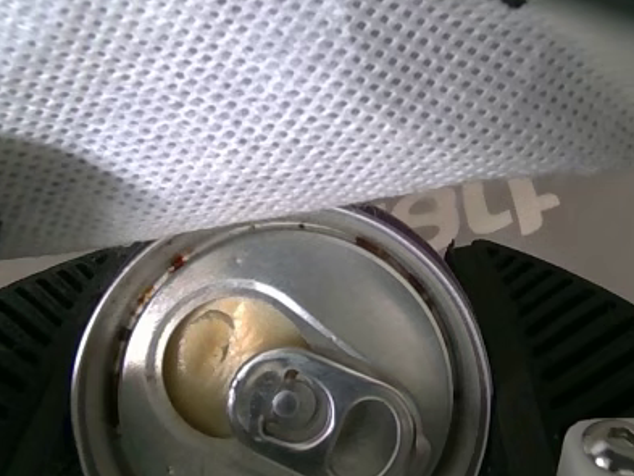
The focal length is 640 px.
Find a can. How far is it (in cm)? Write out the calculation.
Pixel: (283, 394)
Endpoints: (79, 449), (489, 380)
Span in the image = sqrt((489 - 79)**2 + (449 - 380)**2) = 416 px
Physical span ~ 5.5 cm
Distance = focal length * physical span / span in the image = 640 * 5.5 / 416 = 8.5 cm
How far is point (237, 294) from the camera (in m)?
0.087
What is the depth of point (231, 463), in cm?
8.4
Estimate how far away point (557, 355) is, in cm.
8.4
